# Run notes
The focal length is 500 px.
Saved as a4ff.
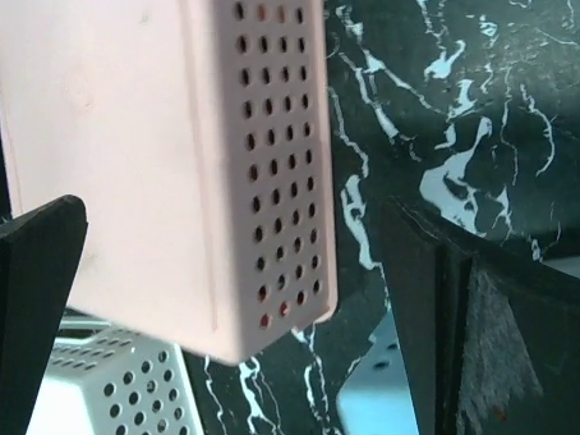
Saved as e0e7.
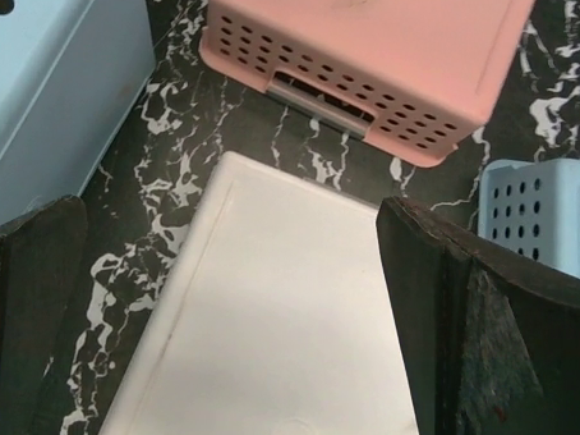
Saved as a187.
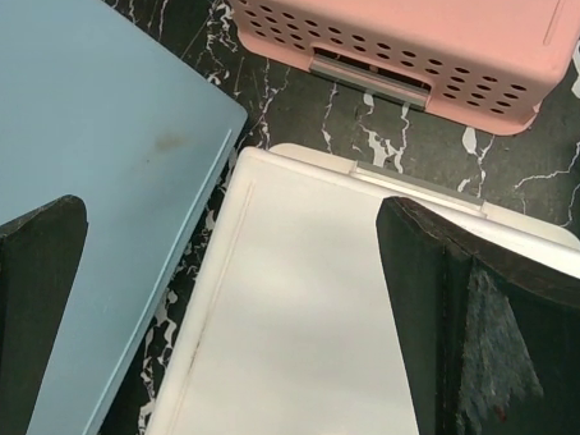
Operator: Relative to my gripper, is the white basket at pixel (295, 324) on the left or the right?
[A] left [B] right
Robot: B
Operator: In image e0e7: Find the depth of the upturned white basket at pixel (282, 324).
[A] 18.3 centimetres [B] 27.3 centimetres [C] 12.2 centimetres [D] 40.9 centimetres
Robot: B
